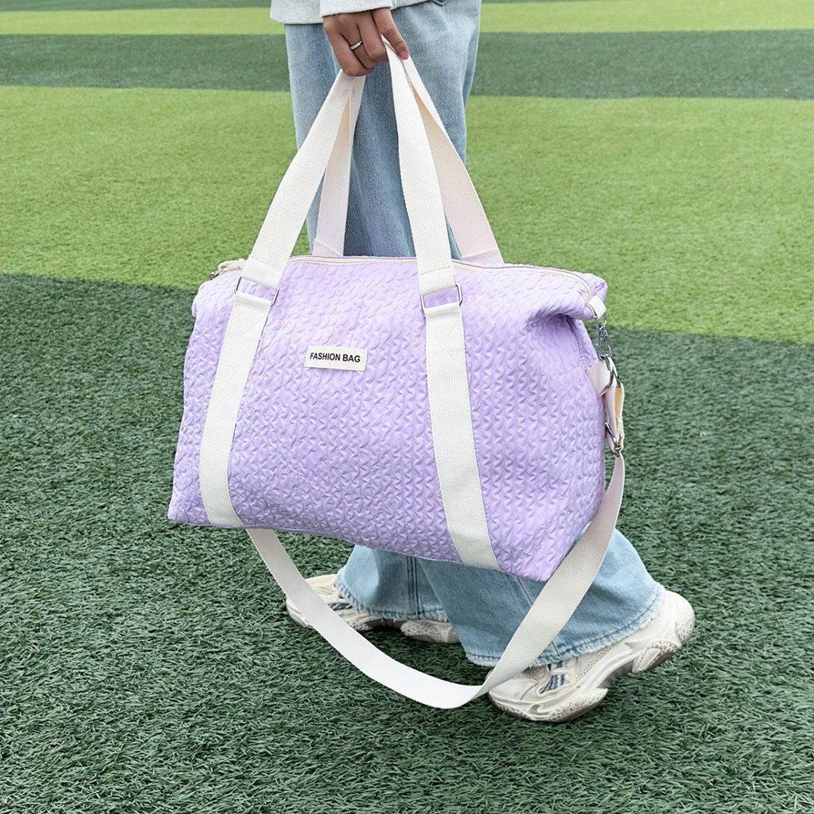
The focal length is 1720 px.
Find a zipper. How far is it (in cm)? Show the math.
Location: (457, 264)
Edges: (222, 264), (583, 277)
Size in the image = sqrt((583 - 222)^2 + (277 - 264)^2) = 361 px
Actual size ≈ 37.6 cm
Depth = focal length * actual size / size in the image = 1720 * 37.6 / 361 = 179.1 cm
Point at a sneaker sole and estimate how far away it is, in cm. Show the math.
Location: (611, 674)
Edges: (523, 719), (694, 626)
Size in the image = sqrt((694 - 523)^2 + (719 - 626)^2) = 195 px
Actual size ≈ 22.8 cm
Depth = focal length * actual size / size in the image = 1720 * 22.8 / 195 = 201.1 cm
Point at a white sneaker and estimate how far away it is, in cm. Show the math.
Location: (595, 668)
Edges: (506, 711), (694, 617)
Size in the image = sqrt((694 - 506)^2 + (711 - 617)^2) = 210 px
Actual size ≈ 24.7 cm
Depth = focal length * actual size / size in the image = 1720 * 24.7 / 210 = 202.3 cm
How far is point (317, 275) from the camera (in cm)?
177.9
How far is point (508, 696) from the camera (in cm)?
202.8
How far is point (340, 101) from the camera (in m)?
1.786
